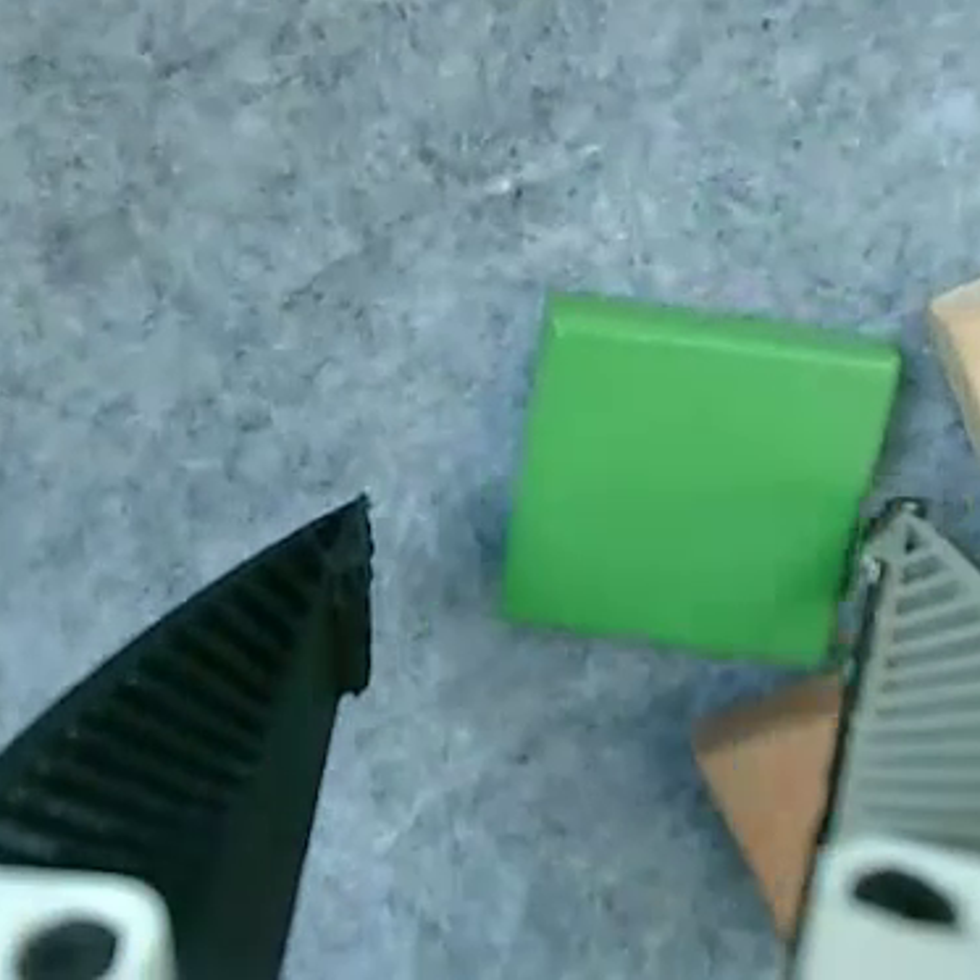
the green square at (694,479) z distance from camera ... 5 inches
